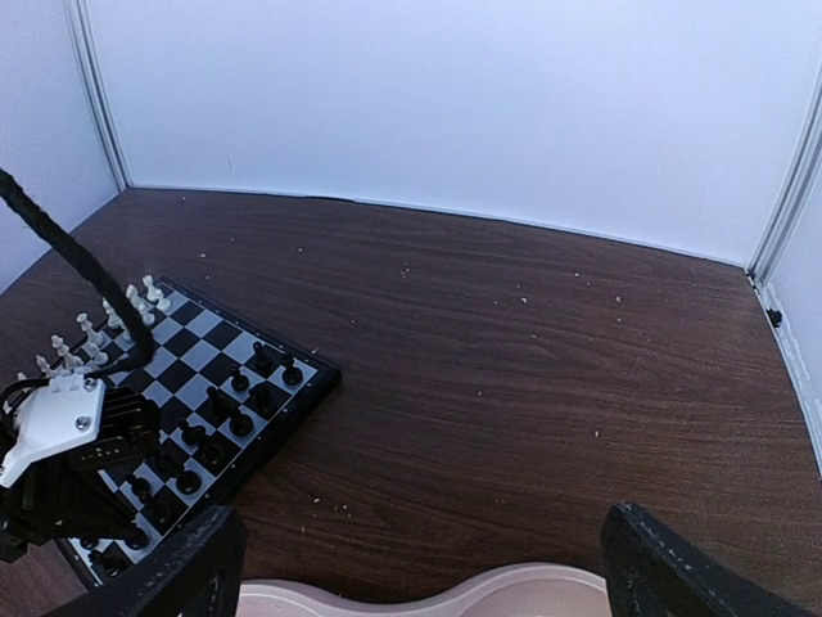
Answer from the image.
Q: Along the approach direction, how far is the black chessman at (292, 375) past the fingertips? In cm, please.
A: Approximately 23.8 centimeters.
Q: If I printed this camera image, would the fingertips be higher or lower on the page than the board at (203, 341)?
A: In the camera image, the fingertips appear lower than the board at (203, 341).
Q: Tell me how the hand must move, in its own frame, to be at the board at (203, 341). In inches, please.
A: Measured from the fingertips in the gripper frame, the board at (203, 341) lies 8.3 inches to the left, 4.0 inches down and 11.0 inches forward.
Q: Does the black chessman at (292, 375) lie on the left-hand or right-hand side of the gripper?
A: Pretty sure it's left.
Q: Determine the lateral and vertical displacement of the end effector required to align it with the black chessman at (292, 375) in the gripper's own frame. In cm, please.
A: You'd move 10.8 centimeters to the left and 10.9 centimeters down.
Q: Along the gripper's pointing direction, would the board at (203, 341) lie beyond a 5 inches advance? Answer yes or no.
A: Yes.
